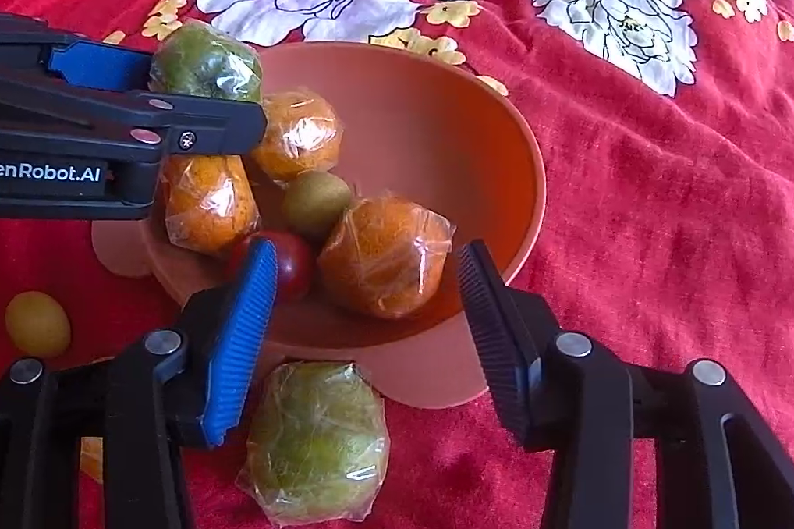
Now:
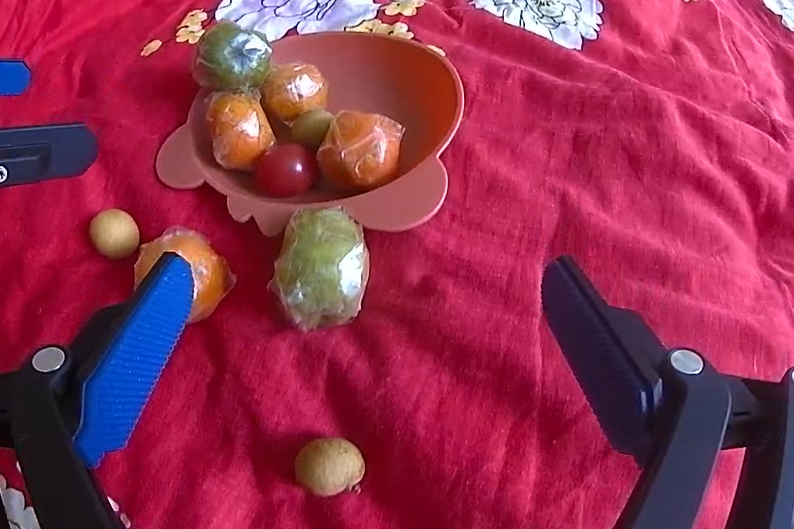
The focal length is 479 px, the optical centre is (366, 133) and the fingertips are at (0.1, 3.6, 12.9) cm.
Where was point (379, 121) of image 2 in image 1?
[421, 221]
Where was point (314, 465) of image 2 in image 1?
out of view
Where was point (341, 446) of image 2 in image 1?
out of view
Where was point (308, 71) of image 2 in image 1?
[315, 110]
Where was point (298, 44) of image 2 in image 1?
[302, 56]
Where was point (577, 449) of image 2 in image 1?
out of view
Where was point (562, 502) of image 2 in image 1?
out of view
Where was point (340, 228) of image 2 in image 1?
[350, 409]
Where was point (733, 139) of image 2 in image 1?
out of view
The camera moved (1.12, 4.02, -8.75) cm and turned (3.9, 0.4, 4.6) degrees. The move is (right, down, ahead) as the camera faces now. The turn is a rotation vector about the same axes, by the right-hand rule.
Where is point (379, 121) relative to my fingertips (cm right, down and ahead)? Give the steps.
Match in image 1: (421, 221)
Lens distortion: small
Corrected for the turn = (421, 221) rotated by (-3.9, -0.4, -4.6) degrees = (427, 250)
Parallax in y = 250 - 121 = 129 px
Pixels from centre = 250 - 133 = 117 px
Depth = (focal length · move down - pixels from centre · move ahead) / parallax = (479 · 4.02 - 117 · (-8.75)) / 129 = (1925.58 - (-1023.75)) / 129 = 2949.33 / 129 = 22.9 cm
Right of the camera = (x - centre x) · depth / focal length = (379 - 366) · 22.9 / 479 = 0.6 cm
Down from the camera = (y - centre y) · depth / focal length = (121 - 133) · 22.9 / 479 = -0.6 cm
From the fingertips = (right, down, depth) - fingertips = (0.6, -0.6, 22.9) - (0.1, 3.6, 12.9) = (0.5, -4.2, 10.0) cm
Between the fingers? no
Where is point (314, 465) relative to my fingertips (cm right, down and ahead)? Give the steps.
Match in image 1: out of view, so can't triangulate
Depth ≈ 13.3 cm
Right of the camera ≈ -1.7 cm
Down from the camera ≈ 11.2 cm
From the fingertips = (right, down, depth) - fingertips = (-1.7, 11.2, 13.3) - (0.1, 3.6, 12.9) = (-1.8, 7.6, 0.4) cm
Between the fingers? no
